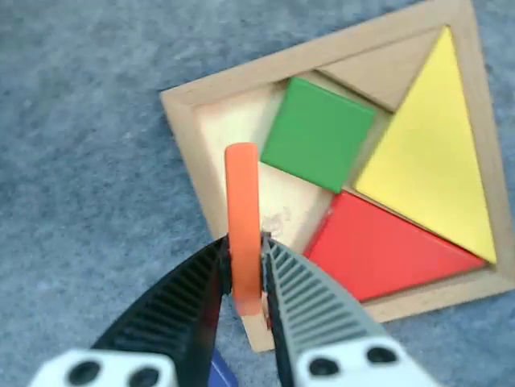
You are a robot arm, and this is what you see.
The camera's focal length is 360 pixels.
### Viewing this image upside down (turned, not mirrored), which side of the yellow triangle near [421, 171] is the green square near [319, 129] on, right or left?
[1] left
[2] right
2

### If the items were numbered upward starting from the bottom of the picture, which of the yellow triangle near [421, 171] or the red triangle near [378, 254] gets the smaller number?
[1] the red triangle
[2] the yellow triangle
1

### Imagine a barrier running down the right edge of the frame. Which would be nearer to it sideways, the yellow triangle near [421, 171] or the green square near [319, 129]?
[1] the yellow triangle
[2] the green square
1

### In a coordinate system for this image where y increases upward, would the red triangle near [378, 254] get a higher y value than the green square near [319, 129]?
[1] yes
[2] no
2

